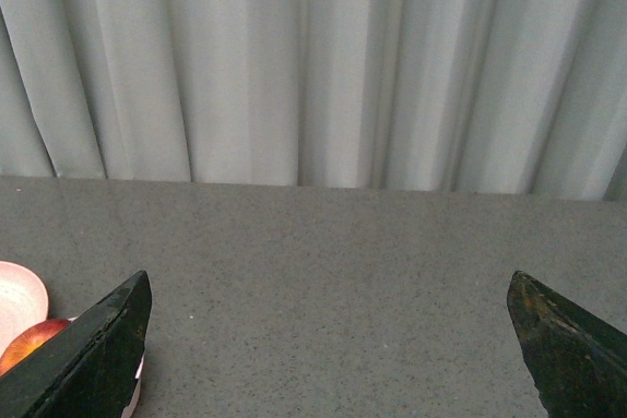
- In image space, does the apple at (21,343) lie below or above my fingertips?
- In the image, the apple at (21,343) is below the fingertips.
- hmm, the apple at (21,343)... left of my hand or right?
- I'm going with left.
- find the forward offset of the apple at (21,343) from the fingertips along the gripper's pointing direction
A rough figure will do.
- Approx. 14 centimeters.
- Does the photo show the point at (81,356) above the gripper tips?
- No.
